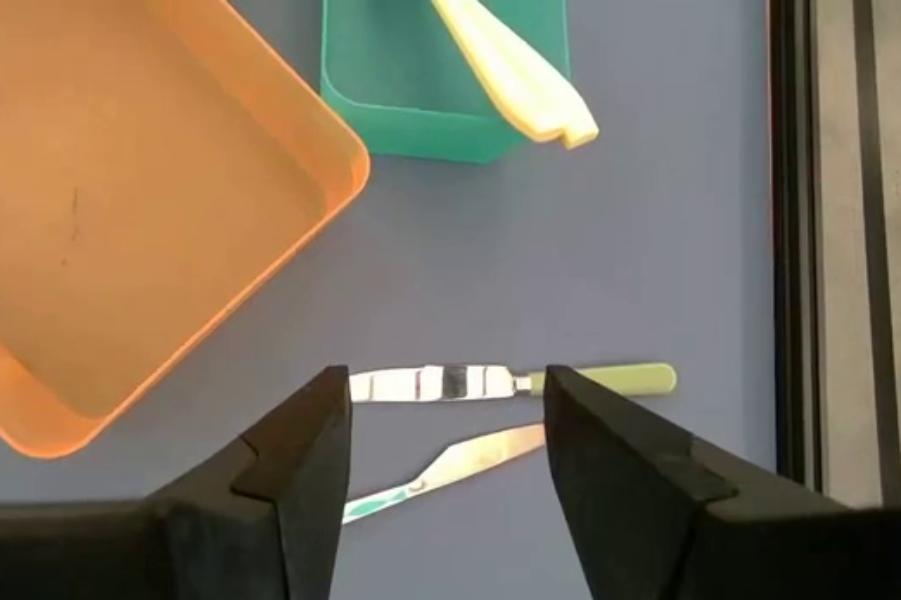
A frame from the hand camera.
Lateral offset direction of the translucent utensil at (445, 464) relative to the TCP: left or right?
right
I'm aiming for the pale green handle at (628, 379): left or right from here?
right
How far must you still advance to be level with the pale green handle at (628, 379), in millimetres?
208mm
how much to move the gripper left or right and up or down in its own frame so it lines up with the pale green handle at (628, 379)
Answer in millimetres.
right by 135mm, then down by 105mm
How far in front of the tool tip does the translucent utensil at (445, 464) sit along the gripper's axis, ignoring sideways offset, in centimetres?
16cm
